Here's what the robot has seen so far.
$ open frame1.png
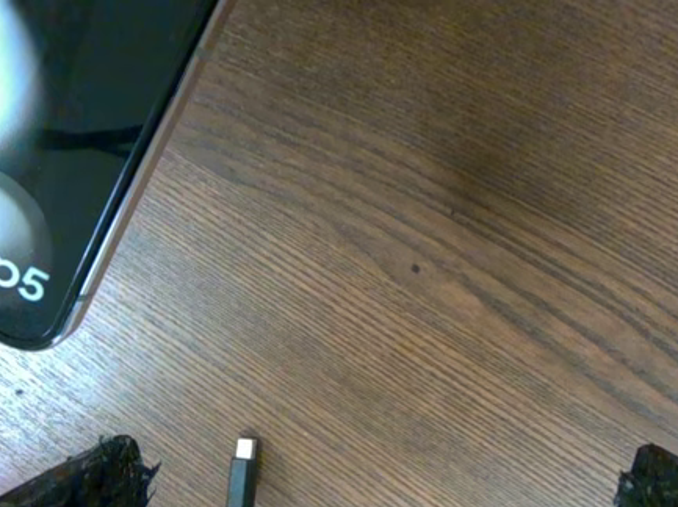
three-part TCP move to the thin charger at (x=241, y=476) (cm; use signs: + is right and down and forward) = [-5.3, +6.7, +6.2]
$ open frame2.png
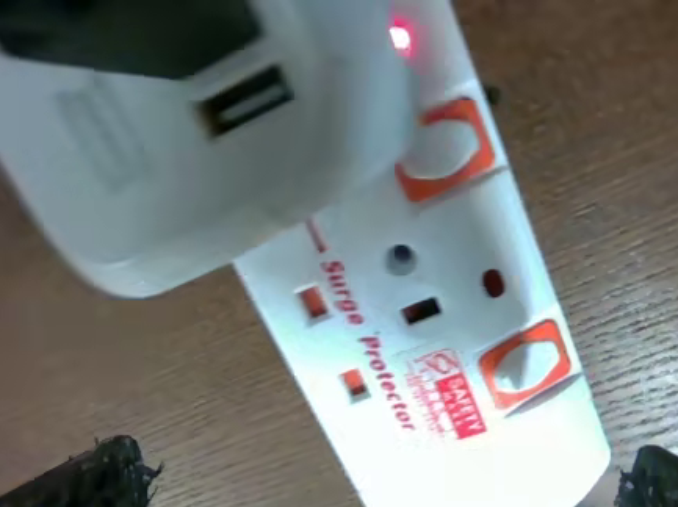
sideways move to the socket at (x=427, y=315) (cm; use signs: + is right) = +0.8
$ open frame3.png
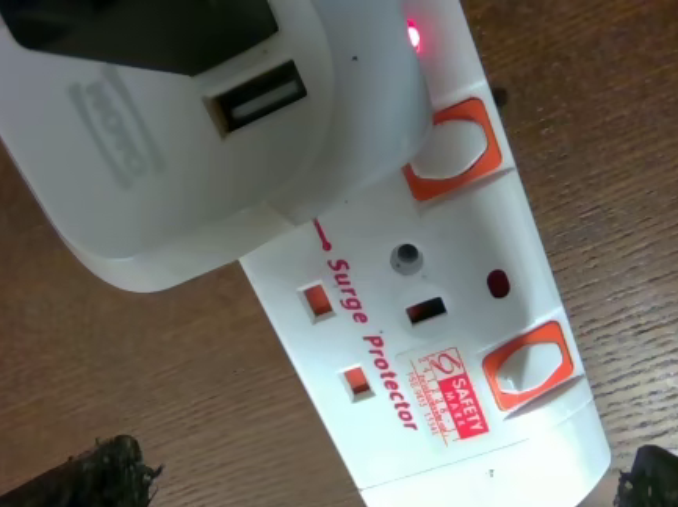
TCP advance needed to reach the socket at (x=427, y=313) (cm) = 3.0
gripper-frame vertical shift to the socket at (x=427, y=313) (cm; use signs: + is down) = -1.6
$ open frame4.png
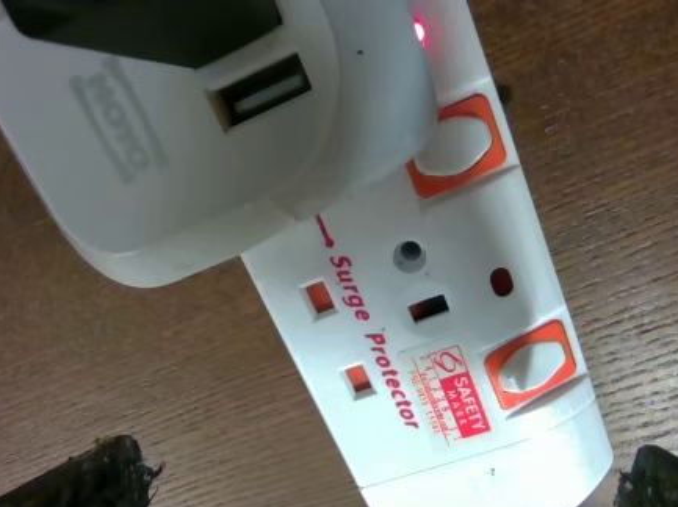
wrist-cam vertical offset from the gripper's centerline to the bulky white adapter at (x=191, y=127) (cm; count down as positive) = -6.1
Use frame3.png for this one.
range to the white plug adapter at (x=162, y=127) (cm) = 7.3
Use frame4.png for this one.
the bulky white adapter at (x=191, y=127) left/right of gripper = left
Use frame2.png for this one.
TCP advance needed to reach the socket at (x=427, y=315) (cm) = 3.0
